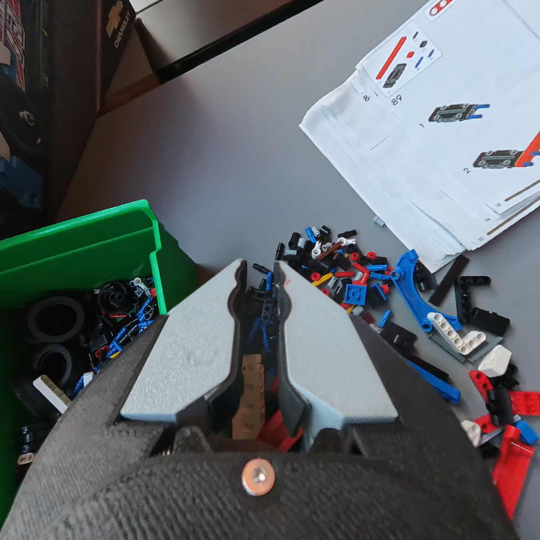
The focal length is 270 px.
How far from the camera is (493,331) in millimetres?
215

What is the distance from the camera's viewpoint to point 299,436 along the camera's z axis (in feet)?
0.658

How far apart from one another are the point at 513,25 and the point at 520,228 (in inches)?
6.72

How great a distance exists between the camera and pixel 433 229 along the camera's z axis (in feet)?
0.781

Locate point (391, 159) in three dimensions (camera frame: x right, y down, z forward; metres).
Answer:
(0.110, -0.100, 0.259)

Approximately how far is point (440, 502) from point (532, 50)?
350 mm

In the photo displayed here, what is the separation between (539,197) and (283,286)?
24.4 centimetres

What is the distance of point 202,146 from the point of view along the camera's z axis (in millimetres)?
295

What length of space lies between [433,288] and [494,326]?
0.168ft

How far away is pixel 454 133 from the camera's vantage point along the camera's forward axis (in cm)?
25.1

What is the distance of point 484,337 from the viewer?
8.32 inches

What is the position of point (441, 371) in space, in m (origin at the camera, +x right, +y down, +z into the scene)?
(0.134, 0.081, 0.210)

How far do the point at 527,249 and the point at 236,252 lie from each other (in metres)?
0.247

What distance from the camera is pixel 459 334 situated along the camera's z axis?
0.726ft

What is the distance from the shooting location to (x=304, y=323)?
0.091 metres

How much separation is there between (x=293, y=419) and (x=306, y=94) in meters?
0.313

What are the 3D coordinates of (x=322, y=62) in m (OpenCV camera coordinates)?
(0.053, -0.213, 0.299)

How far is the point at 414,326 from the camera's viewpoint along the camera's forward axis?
22.8cm
